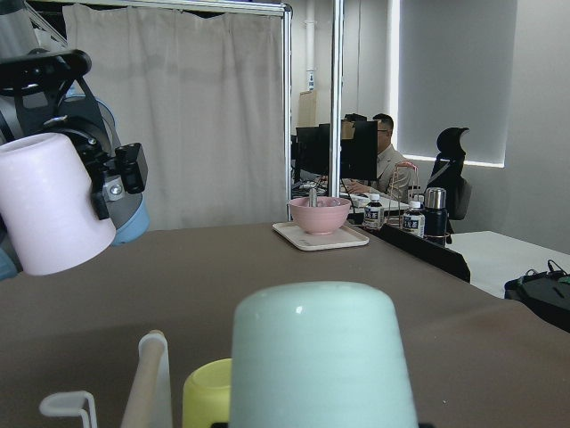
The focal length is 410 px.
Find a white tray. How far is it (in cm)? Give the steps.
Position in the image: (345, 236)
Endpoints: (282, 235), (368, 241)
Size in pixels = √((368 − 282)² + (241 − 235)²) = 86 px
Real size ≈ 25.5 cm
Distance = focal length × real size ÷ size in pixels = 410 × 25.5 ÷ 86 = 121.6 cm
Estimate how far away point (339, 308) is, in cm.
12.0
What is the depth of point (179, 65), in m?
1.85
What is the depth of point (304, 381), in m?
0.11
